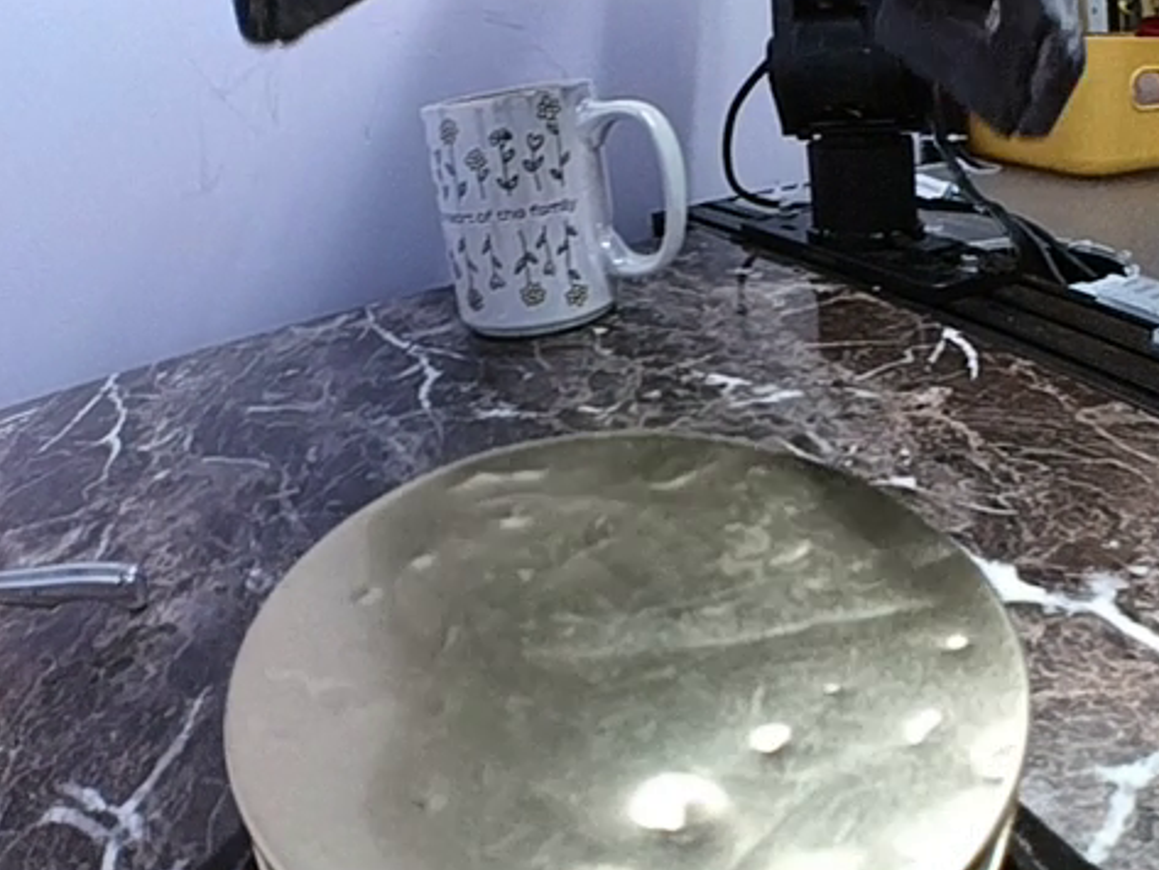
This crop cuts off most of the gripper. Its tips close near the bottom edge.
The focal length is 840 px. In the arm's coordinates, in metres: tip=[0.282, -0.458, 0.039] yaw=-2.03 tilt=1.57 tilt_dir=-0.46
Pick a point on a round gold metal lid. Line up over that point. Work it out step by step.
Round gold metal lid: pixel (613, 704)
Where the gripper would land: (638, 842)
Gap right in the picture ≈ 0.000 m
Gap up in the picture ≈ -0.008 m (measured in the arm's xy plane; from this camera angle, the point appears above the landing spot)
Picture right, in the arm's axes = (cos(yaw), sin(yaw)) = (cos(-2.03), sin(-2.03)) = (-0.443, -0.896)
Picture up, in the arm's axes = (-sin(yaw), cos(yaw)) = (0.896, -0.443)
Move = gap right × picture right + gap up × picture up = 0.000 × (-0.443, -0.896) + (-0.008) × (0.896, -0.443) = (-0.007, 0.004) m
New position = tip + move = (0.282, -0.458) + (-0.007, 0.004) = (0.275, -0.454) m
Length of the move = √((-0.007)² + 0.004²) = 0.008 m
Already lined up (within 0.02 m)? 0.008 < 0.02, so yes
